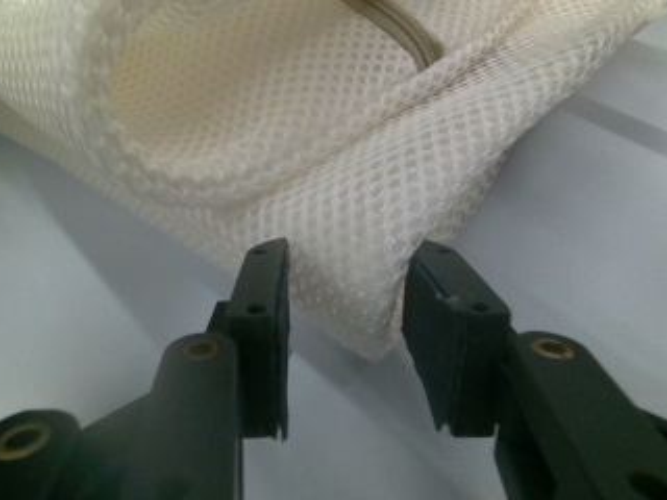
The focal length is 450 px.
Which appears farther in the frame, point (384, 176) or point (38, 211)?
point (38, 211)

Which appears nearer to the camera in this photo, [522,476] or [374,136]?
[522,476]

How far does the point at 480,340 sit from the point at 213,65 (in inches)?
5.24

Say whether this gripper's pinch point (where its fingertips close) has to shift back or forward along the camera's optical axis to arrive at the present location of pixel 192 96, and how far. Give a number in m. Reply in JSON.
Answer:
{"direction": "forward", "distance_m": 0.038}

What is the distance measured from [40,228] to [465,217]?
0.495 feet

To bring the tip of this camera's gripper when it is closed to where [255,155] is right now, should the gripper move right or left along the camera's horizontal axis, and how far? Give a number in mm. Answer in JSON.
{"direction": "left", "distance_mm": 22}

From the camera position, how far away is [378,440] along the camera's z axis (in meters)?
0.116

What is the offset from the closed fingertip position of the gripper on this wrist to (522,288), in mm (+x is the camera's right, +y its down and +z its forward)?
(52, 5, 21)

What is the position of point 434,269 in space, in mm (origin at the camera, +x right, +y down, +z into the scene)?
(18, 4, 84)

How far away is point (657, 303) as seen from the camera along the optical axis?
12.9 centimetres

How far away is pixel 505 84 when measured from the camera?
0.118m

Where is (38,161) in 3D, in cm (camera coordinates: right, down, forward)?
(-12.2, -3.7, 17.9)

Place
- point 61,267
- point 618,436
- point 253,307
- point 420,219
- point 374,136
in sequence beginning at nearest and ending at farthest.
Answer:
point 618,436 → point 253,307 → point 420,219 → point 374,136 → point 61,267

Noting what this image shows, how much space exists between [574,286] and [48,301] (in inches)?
6.46

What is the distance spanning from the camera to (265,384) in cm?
7.1

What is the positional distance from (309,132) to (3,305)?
0.119 metres

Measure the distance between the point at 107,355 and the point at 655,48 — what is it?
22.6 cm

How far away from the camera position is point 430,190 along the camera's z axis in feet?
0.325

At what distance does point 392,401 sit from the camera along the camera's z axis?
12.1 centimetres

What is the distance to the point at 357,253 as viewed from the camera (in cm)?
9.6

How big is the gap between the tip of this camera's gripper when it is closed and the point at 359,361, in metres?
0.029

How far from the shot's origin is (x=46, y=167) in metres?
0.177

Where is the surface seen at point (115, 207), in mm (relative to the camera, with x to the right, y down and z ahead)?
(-81, -16, 163)

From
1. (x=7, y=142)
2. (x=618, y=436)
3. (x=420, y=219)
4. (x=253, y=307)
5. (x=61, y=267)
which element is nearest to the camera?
(x=618, y=436)

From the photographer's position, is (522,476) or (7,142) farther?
(7,142)

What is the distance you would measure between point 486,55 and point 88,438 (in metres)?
0.149

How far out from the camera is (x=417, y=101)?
12.8cm
